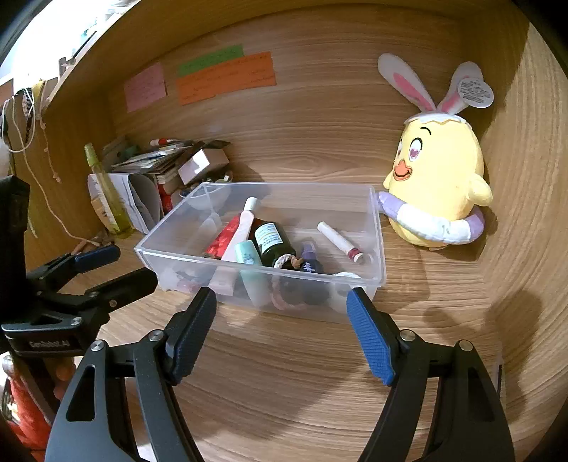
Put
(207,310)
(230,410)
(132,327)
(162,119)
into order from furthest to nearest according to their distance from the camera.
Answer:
(162,119) → (132,327) → (230,410) → (207,310)

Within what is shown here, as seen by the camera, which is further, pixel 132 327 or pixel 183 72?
pixel 183 72

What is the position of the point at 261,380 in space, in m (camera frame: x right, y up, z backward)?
(-0.017, -0.129, -0.165)

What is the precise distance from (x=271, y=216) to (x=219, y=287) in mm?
152

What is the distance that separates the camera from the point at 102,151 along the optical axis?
0.344 m

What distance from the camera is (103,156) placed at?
348mm

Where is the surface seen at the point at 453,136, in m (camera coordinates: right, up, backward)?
(0.189, 0.109, -0.165)

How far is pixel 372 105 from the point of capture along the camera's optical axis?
11.00 inches

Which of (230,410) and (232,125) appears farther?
(232,125)

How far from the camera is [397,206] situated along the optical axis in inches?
8.51

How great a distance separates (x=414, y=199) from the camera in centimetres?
21.0

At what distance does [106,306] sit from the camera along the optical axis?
3.70 inches

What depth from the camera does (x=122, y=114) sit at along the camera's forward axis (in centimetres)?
39.6

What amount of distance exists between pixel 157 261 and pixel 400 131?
1.290 ft

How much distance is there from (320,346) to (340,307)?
1.72 inches

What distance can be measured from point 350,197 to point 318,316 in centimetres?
16.1

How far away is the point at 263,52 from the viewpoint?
0.876ft
